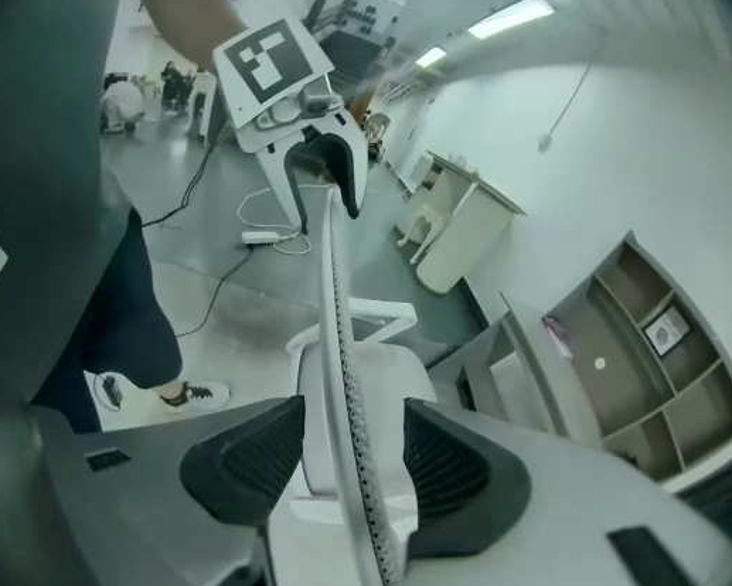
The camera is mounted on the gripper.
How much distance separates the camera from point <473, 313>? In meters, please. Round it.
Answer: 1.48m.
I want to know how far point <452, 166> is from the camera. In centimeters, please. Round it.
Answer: 135cm.
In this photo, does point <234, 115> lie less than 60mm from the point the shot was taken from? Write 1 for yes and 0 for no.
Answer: 0
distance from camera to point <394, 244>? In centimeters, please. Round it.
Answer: 172cm.
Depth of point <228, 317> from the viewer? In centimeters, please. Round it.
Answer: 89cm.
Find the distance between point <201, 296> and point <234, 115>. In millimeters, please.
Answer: 946mm.
